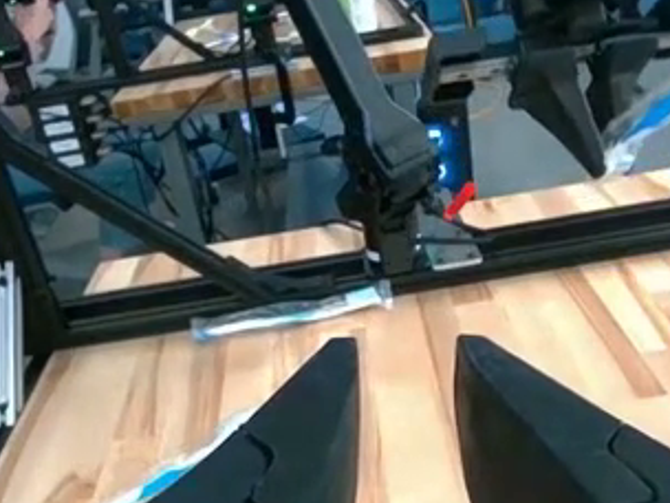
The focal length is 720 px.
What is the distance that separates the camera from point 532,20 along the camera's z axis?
1.365 ft

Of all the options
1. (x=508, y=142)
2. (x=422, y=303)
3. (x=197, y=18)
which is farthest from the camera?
(x=508, y=142)

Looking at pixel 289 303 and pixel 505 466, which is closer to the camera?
pixel 505 466

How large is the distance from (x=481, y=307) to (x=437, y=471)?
8.22 inches

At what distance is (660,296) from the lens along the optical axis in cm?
64.1

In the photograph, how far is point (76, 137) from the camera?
1.794 metres

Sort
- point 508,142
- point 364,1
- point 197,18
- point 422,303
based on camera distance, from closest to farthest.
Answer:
1. point 422,303
2. point 364,1
3. point 197,18
4. point 508,142

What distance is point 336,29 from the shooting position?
65.5 centimetres

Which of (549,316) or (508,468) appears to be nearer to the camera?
(508,468)

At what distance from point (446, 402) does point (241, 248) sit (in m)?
0.378

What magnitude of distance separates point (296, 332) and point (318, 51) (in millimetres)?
263

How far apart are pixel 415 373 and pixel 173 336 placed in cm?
25.8

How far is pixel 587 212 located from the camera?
769 mm

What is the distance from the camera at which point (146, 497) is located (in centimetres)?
52.7

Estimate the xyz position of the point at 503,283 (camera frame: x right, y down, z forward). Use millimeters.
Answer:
(167, 32, 708)

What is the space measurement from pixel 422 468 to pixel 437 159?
291mm

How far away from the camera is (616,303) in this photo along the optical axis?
64.6 cm

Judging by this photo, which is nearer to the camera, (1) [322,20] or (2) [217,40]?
(1) [322,20]

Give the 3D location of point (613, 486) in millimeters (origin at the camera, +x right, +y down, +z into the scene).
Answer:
(25, 21, 64)

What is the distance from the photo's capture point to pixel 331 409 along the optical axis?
0.080m

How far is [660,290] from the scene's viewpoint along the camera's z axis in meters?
0.651

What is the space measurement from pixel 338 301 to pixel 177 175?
3.936 feet

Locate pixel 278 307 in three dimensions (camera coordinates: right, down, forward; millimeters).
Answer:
(-55, 55, 712)
